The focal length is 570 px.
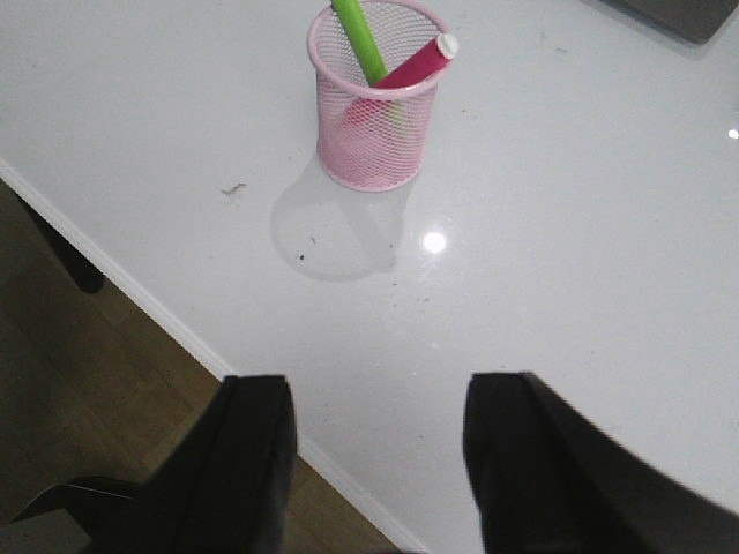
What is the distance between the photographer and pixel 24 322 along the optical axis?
1.174 meters

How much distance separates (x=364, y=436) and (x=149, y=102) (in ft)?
0.991

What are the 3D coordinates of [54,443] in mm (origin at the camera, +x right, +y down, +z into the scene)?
(-575, 333, 1061)

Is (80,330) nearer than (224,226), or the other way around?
(224,226)

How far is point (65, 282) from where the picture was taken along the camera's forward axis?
4.016ft

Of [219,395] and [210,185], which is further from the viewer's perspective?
[210,185]

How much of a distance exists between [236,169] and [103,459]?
86.0cm

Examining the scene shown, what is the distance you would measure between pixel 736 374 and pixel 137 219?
39.9 cm

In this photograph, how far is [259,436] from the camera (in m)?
0.091

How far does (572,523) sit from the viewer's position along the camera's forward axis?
7.7 centimetres

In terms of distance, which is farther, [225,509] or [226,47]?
[226,47]

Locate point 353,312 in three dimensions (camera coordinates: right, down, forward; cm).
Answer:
(-0.8, 3.1, 36.4)

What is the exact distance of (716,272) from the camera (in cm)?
39.5

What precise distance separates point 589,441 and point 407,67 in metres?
0.294

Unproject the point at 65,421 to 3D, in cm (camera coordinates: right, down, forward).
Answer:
(-56.7, 29.8, 108.2)

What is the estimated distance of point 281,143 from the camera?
1.408 feet

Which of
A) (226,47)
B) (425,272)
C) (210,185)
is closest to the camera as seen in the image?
(425,272)

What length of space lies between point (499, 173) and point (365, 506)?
25.2 centimetres

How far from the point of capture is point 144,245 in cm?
37.9

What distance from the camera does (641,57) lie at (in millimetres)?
501

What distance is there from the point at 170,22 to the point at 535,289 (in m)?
0.373

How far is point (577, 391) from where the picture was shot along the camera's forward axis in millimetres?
346

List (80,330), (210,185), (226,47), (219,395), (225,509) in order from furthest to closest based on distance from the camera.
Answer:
(80,330) > (226,47) > (210,185) > (219,395) > (225,509)
